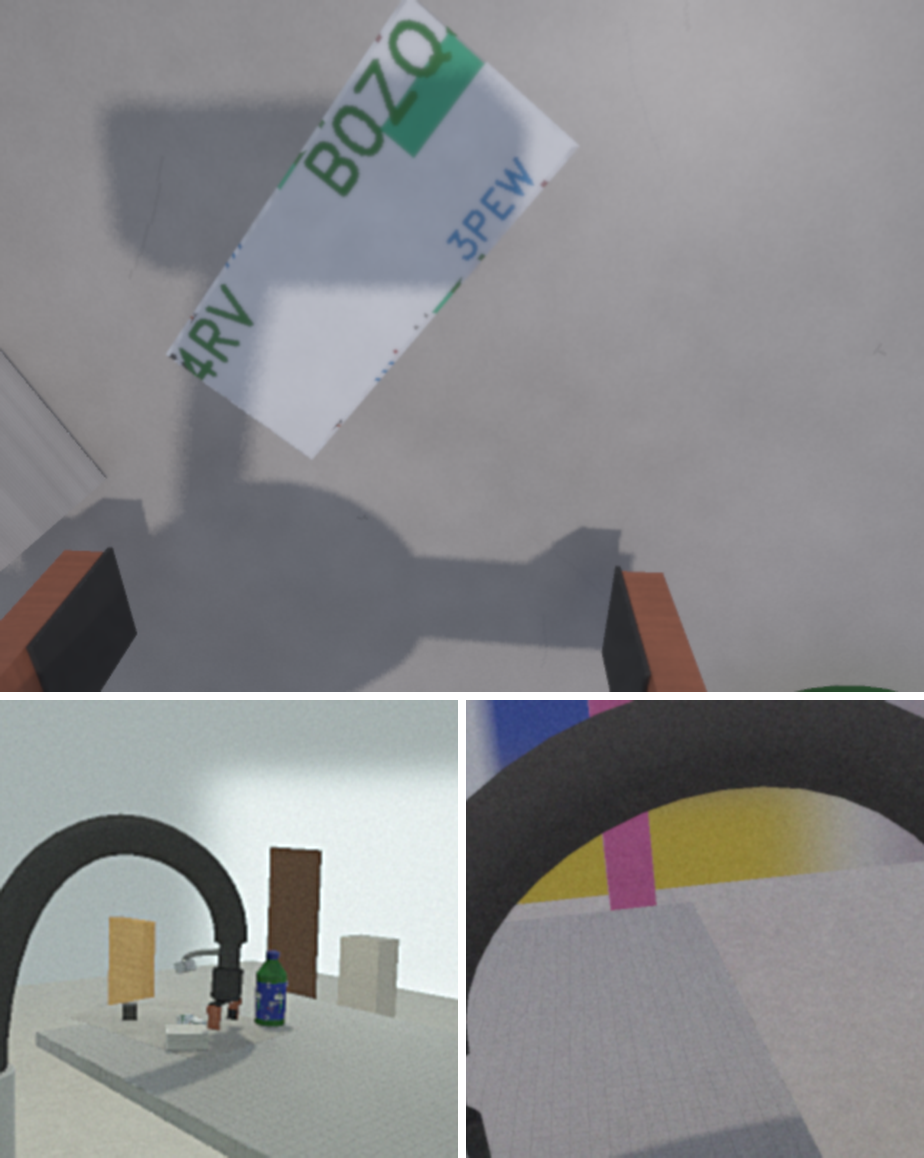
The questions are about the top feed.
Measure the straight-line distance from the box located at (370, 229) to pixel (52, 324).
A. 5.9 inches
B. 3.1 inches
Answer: B
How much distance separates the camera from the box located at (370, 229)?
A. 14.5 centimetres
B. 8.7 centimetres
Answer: B
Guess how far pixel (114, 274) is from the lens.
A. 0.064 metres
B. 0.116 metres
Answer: B
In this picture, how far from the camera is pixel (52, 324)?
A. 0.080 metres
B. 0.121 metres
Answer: B
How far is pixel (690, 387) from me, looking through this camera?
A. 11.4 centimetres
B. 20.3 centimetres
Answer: A
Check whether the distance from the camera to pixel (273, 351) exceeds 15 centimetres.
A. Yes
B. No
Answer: B
